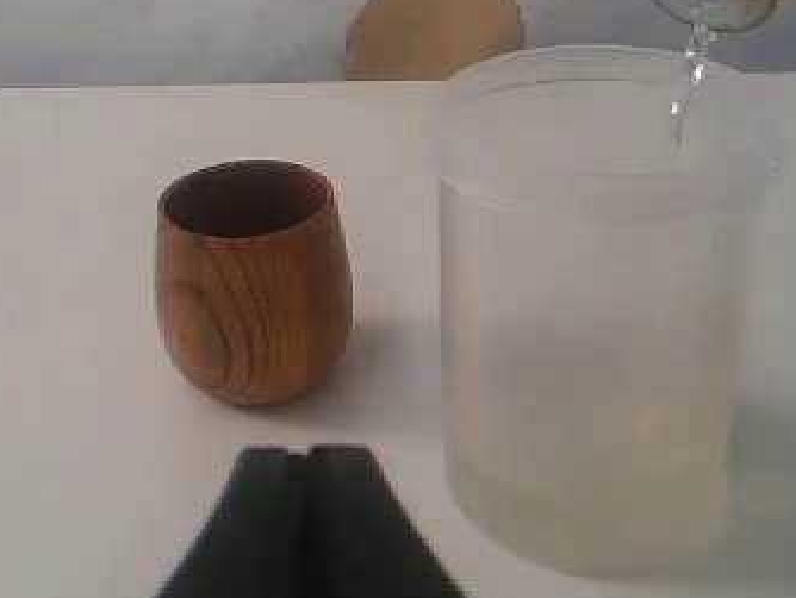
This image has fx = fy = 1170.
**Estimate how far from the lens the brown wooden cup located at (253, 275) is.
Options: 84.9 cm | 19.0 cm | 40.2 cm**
40.2 cm

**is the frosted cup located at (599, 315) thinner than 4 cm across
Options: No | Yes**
No

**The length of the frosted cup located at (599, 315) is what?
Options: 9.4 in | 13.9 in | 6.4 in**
6.4 in

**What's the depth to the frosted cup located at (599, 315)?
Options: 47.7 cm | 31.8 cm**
31.8 cm

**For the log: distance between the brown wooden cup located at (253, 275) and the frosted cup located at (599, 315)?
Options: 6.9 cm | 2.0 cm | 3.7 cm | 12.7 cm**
12.7 cm

